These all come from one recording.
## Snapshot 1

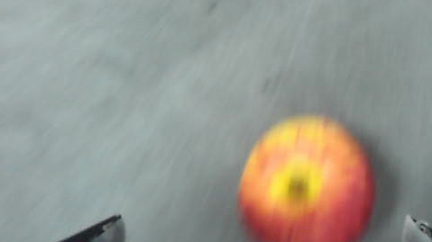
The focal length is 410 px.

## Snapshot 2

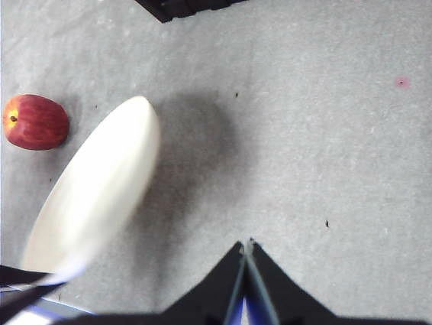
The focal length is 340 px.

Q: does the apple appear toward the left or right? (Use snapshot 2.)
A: left
